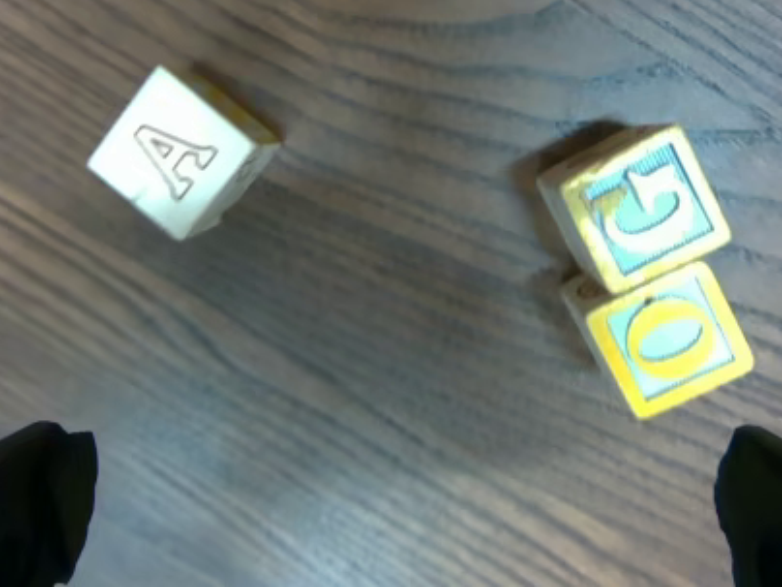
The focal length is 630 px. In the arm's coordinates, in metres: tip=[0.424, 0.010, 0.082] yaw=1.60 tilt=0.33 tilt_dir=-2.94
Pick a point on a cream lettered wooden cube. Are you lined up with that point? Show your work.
Cream lettered wooden cube: pixel (180, 152)
Going straight down, the gripper lands at: (395, 319)
Offset right in the picture ≈ -0.050 m
Offset up in the picture ≈ 0.046 m
Picture right, in the arm's axes = (cos(yaw), sin(yaw)) = (cos(1.60), sin(1.60)) = (-0.029, 1.000)
Picture up, in the arm's axes = (-sin(yaw), cos(yaw)) = (-1.000, -0.029)
Move = offset right × picture right + offset up × picture up = -0.050 × (-0.029, 1.000) + 0.046 × (-1.000, -0.029) = (-0.045, -0.051) m
New position = tip + move = (0.424, 0.010) + (-0.045, -0.051) = (0.379, -0.041) m
Distance to move = √((-0.045)² + (-0.051)²) = 0.068 m
Lined up (within 0.02 m)? 0.068 ≥ 0.02, so no
